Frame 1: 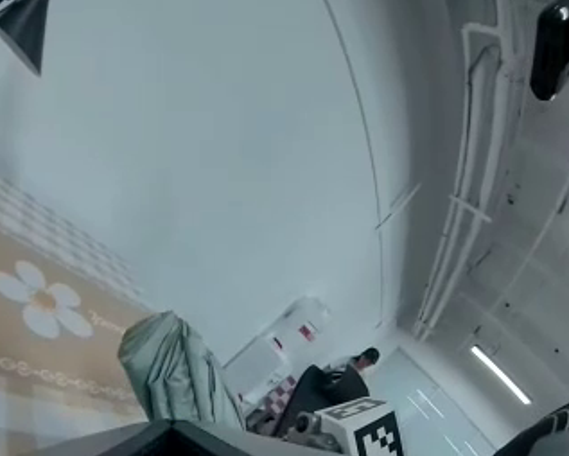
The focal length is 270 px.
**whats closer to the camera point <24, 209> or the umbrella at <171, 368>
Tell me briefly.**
Going with the umbrella at <171, 368>.

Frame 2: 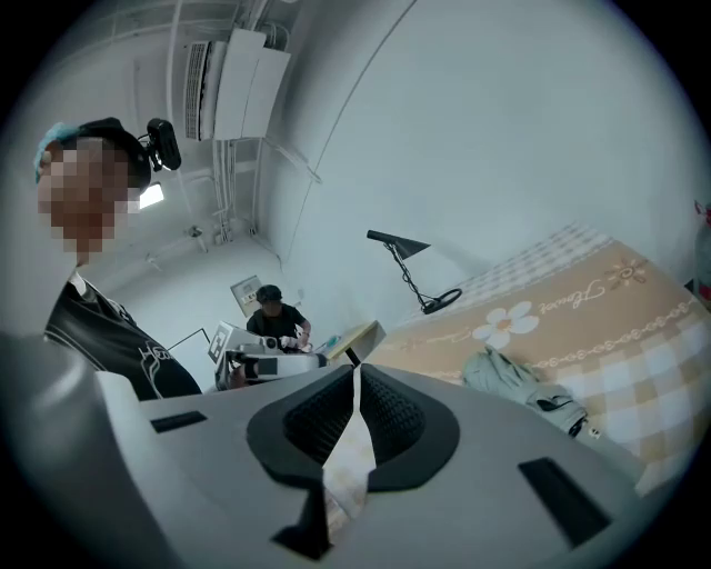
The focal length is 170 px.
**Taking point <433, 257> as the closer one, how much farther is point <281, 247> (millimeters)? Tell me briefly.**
Approximately 1459 millimeters.

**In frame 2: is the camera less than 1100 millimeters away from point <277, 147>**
No

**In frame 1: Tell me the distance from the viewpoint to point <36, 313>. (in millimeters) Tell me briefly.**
251 millimeters, roughly.

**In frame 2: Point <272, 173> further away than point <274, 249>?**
No

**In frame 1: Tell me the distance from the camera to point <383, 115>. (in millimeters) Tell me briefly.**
About 1764 millimeters from the camera.

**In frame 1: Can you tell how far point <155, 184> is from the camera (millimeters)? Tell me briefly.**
Somewhere near 915 millimeters.

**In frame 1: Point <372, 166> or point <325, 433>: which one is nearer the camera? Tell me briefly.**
Point <325, 433>.

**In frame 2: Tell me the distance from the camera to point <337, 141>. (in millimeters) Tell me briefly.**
Estimated at 1038 millimeters.

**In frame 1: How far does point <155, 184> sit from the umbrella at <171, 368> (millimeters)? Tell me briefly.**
Roughly 884 millimeters.

